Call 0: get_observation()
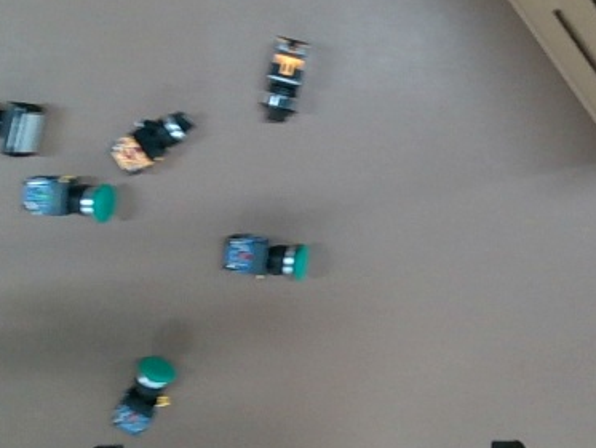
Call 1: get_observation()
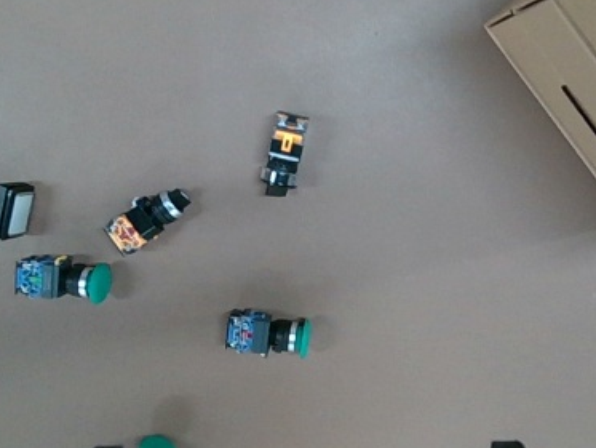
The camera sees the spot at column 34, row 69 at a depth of 58.5 centimeters.
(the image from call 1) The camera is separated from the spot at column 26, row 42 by 58.1 centimeters.
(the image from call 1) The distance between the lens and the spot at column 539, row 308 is 60.8 centimeters.
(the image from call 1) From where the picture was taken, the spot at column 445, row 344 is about 61.8 centimeters away.
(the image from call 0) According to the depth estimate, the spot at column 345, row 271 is 63.9 centimeters from the camera.
